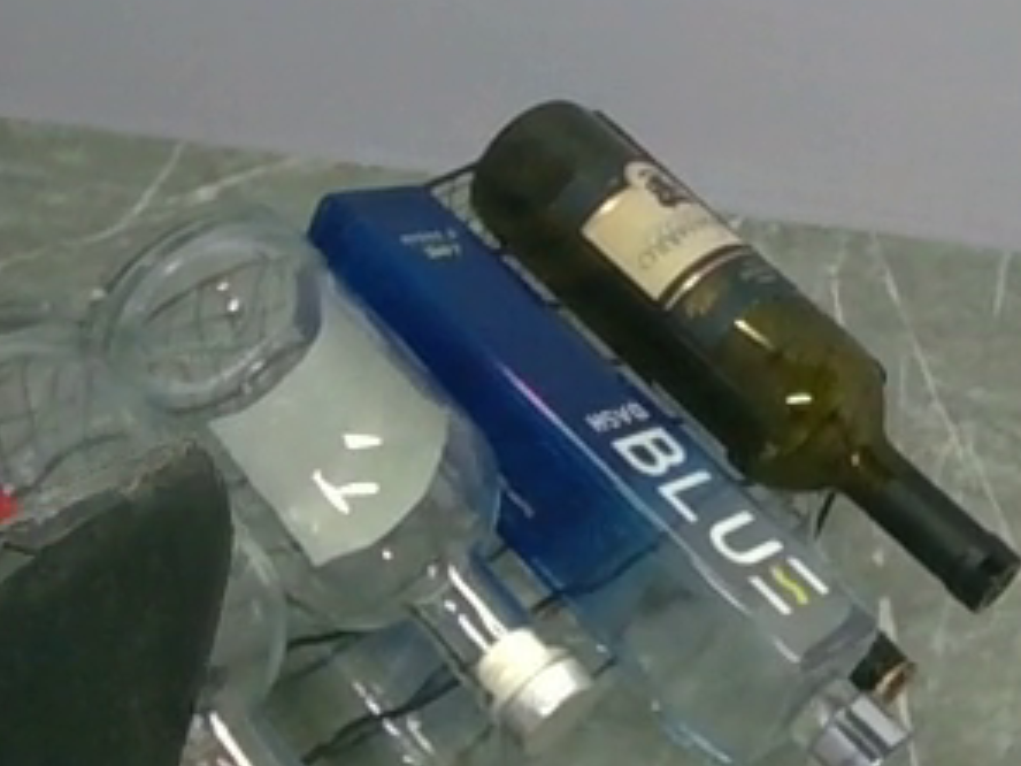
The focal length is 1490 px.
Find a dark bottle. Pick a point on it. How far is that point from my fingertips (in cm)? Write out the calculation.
Where the fingertips would meet: at (649, 460), depth ≈ 14.9 cm
Dark bottle: at (677, 295), depth ≈ 61.9 cm
Forward = object depth - fingertip depth = 61.9 - 14.9 = 47.0 cm
Right of the fingertips ≈ -0.7 cm
Down from the fingertips ≈ -1.3 cm
Total distance = sqrt(forward^2 + right^2 + down^2) = sqrt(47.0^2 + (-0.7)^2 + (-1.3)^2) = 47.0 cm
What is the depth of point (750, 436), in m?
0.608
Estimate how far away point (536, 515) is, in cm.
56.0
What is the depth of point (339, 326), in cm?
55.6
